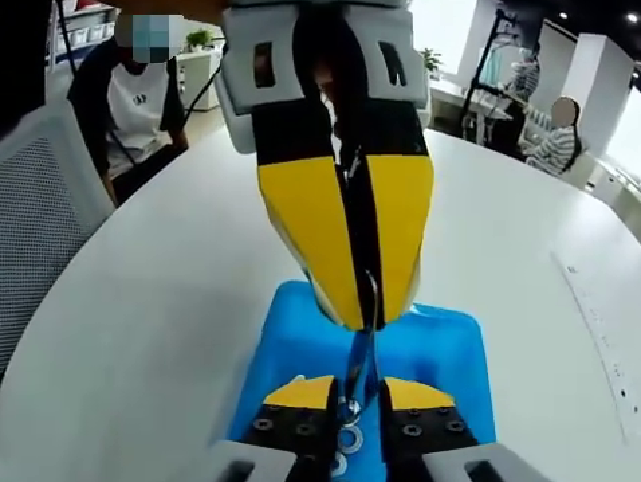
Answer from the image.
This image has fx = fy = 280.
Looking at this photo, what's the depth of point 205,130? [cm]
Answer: 240.6
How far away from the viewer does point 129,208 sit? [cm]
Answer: 27.6
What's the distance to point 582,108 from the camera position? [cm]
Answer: 215.7
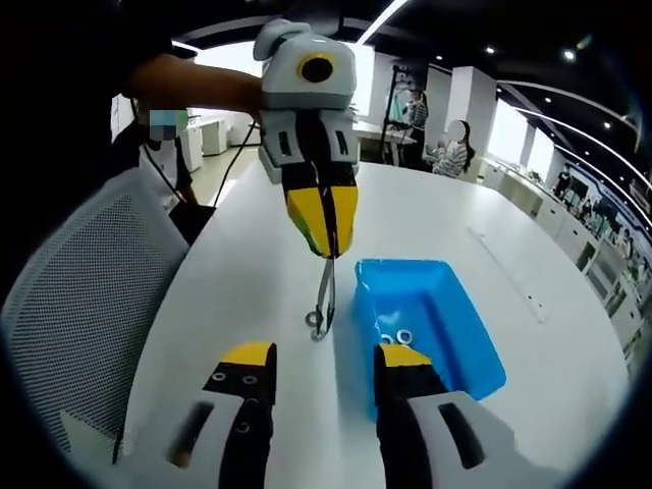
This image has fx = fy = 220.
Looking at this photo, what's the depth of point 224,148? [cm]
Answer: 358.1
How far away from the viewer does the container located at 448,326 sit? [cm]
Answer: 21.2
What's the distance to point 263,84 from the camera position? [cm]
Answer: 12.6
